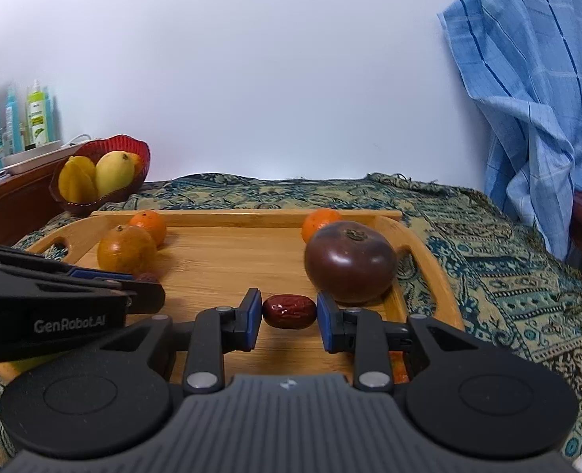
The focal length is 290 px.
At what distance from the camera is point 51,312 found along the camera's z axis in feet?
0.211

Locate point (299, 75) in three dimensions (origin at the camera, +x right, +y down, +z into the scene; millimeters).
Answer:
(17, -342, 560)

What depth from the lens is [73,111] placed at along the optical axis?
0.614 metres

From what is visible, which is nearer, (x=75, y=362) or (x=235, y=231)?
(x=75, y=362)

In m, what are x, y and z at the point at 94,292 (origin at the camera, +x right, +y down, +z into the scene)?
(-0.073, 0.022, 0.092)

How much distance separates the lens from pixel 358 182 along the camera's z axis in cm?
52.8

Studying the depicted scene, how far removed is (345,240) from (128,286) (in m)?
0.135

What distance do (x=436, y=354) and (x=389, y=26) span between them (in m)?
0.667

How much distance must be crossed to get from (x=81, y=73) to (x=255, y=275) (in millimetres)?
799

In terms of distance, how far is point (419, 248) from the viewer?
203 mm

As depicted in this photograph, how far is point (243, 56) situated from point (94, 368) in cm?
65.3

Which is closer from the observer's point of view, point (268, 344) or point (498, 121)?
point (268, 344)

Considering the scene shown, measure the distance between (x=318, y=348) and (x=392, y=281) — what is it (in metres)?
0.067

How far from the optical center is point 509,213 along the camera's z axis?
21.24 inches

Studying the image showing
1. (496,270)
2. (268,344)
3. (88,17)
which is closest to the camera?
(268,344)

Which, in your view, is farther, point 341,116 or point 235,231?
point 341,116

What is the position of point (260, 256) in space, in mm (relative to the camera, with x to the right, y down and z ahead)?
(-27, 18, 259)

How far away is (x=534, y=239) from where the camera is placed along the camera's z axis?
0.302m

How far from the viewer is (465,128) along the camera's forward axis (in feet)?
1.870

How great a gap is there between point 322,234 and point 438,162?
21.52 inches

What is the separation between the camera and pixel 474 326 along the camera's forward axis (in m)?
0.174

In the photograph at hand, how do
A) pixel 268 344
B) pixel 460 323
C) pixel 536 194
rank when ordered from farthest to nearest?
pixel 536 194
pixel 268 344
pixel 460 323

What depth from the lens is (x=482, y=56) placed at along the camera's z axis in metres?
0.452
